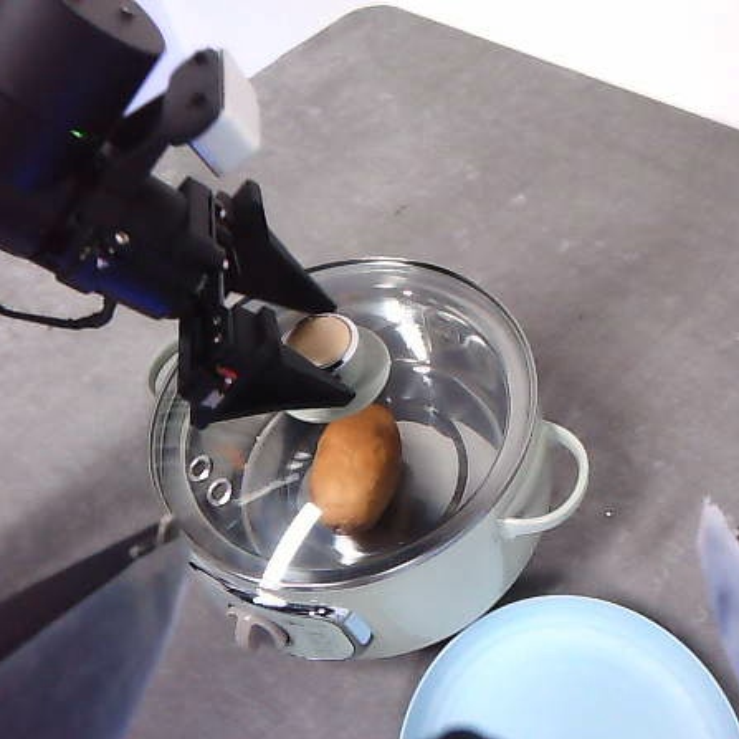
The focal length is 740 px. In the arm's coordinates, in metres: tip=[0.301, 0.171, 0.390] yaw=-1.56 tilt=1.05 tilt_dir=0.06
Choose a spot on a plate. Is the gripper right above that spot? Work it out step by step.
Plate: at (599, 703)
Where the gripper would land: below the picture
Offset right in the picture: about 0.065 m
Offset up in the picture: about 0.076 m
Picture right, in the arm's axes = (cos(yaw), sin(yaw)) = (cos(-1.56), sin(-1.56)) = (0.011, -1.000)
Picture up, in the arm's axes = (-sin(yaw), cos(yaw)) = (1.000, 0.011)
Move = offset right * picture right + offset up * picture up = 0.065 * (0.011, -1.000) + 0.076 * (1.000, 0.011) = (0.077, -0.064) m
Target = tip + move = (0.301, 0.171) + (0.077, -0.064) = (0.378, 0.107) m
Distance to move = sqrt(0.077^2 + (-0.064)^2) = 0.100 m
Lined up (within 0.02 m)? 0.100 >= 0.02, so no
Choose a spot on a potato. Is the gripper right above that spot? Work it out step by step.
Potato: at (357, 463)
Where the gripper would land: below the picture
Offset right in the picture: about -0.078 m
Offset up in the picture: about 0.193 m
Picture right, in the arm's axes = (cos(yaw), sin(yaw)) = (cos(-1.56), sin(-1.56)) = (0.011, -1.000)
Picture up, in the arm's axes = (-sin(yaw), cos(yaw)) = (1.000, 0.011)
Move = offset right * picture right + offset up * picture up = -0.078 * (0.011, -1.000) + 0.193 * (1.000, 0.011) = (0.192, 0.080) m
Target = tip + move = (0.301, 0.171) + (0.192, 0.080) = (0.493, 0.251) m
Distance to move = sqrt(0.192^2 + 0.080^2) = 0.208 m
Lined up (within 0.02 m)? 0.208 >= 0.02, so no
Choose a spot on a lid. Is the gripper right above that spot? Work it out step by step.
Lid: at (460, 387)
Where the gripper would land: below the picture
Offset right in the picture: about -0.016 m
Offset up in the picture: about 0.273 m
Picture right, in the arm's axes = (cos(yaw), sin(yaw)) = (cos(-1.56), sin(-1.56)) = (0.011, -1.000)
Picture up, in the arm's axes = (-sin(yaw), cos(yaw)) = (1.000, 0.011)
Move = offset right * picture right + offset up * picture up = -0.016 * (0.011, -1.000) + 0.273 * (1.000, 0.011) = (0.273, 0.019) m
Target = tip + move = (0.301, 0.171) + (0.273, 0.019) = (0.574, 0.190) m
Distance to move = sqrt(0.273^2 + 0.019^2) = 0.274 m
Lined up (within 0.02 m)? 0.274 >= 0.02, so no
